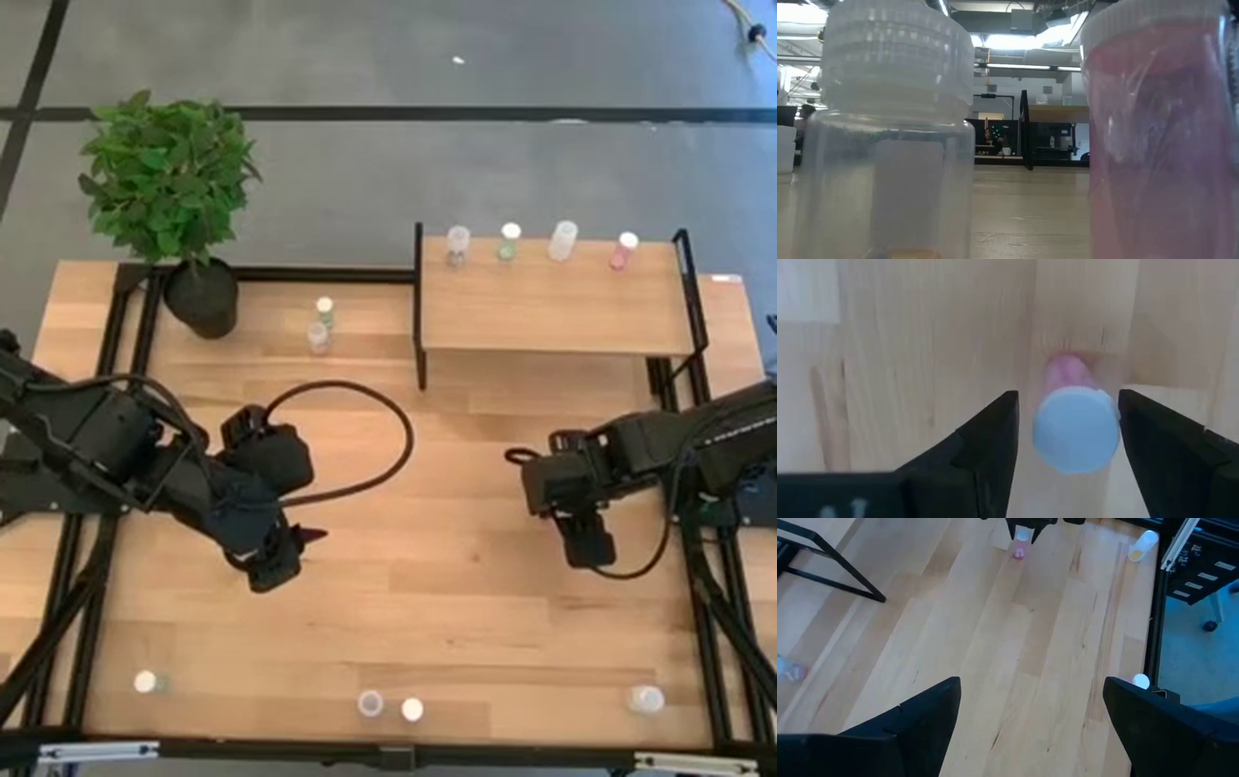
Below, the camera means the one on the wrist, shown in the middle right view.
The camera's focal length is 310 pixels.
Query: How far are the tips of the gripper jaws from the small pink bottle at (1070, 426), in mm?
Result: 14 mm from the fingertips.
